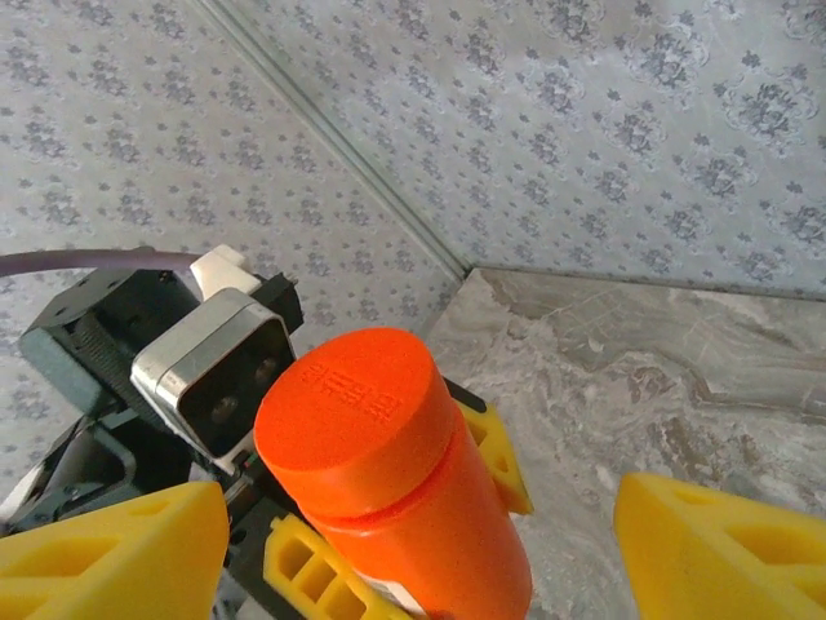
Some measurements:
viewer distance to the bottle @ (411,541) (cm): 11.2
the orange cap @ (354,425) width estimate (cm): 4.0
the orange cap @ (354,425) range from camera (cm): 10.4
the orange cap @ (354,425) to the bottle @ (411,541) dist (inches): 1.2
